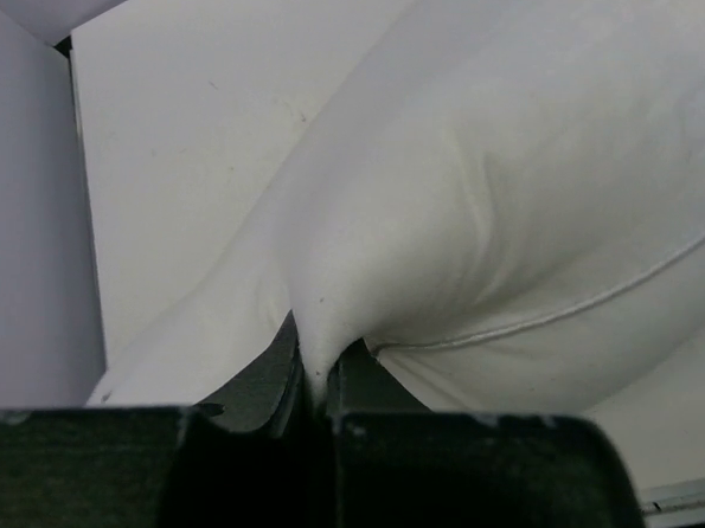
Compute the depth of pixel (244,231) in camera coordinates. (Unit: mm) Digits only. 452
How far from the camera would you say pixel (26,310) is in mm? Digits only. 472
How far back from the lens is pixel (141,14) in mm? Digits only. 601
What depth does the camera see pixel (281,33) at in mm? Digits only. 529
